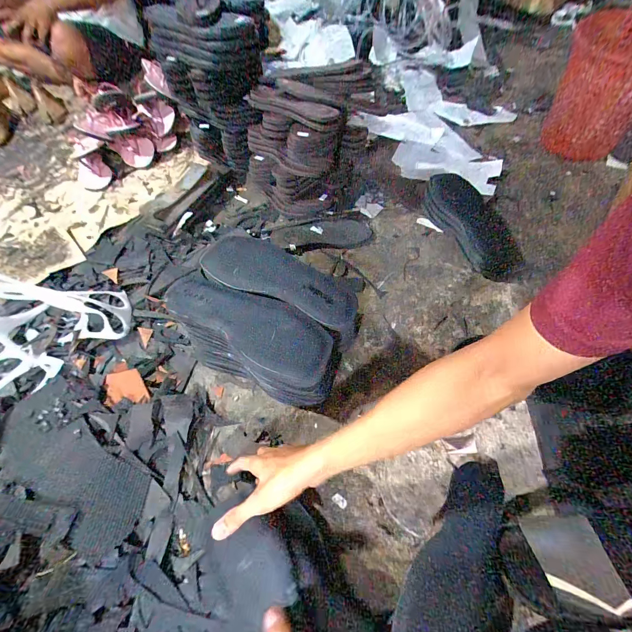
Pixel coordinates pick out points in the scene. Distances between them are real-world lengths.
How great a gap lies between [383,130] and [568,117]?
0.46 metres

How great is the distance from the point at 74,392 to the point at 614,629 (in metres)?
0.82

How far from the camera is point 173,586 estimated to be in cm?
43.9

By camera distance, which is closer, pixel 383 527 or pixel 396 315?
pixel 383 527

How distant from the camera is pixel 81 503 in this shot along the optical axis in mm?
451

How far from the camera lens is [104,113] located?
889 millimetres

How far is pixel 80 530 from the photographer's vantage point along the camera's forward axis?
1.439 ft

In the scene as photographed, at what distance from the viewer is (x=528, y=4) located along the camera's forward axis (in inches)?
42.78

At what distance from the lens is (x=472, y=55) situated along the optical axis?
100.0 centimetres

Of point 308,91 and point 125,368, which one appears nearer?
point 125,368

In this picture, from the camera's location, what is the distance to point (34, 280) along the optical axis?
27.66 inches

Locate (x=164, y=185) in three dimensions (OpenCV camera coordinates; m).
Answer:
(-0.432, -0.373, 0.887)

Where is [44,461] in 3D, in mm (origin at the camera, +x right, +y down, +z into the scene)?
(-417, 224, 476)

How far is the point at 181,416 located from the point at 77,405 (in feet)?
0.62

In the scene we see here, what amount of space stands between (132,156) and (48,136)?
1.343 ft

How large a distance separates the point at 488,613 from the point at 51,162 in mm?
1471

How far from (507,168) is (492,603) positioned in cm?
88.2

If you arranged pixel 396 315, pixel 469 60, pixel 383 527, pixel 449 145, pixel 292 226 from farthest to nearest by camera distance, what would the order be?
pixel 469 60 > pixel 449 145 > pixel 292 226 > pixel 396 315 > pixel 383 527

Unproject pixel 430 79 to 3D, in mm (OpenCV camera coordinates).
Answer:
(379, -783, 1029)

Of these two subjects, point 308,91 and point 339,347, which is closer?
point 339,347

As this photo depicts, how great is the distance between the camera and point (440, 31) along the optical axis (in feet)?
3.77

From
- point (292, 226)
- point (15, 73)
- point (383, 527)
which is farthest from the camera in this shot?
point (15, 73)

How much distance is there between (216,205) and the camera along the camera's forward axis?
782 millimetres
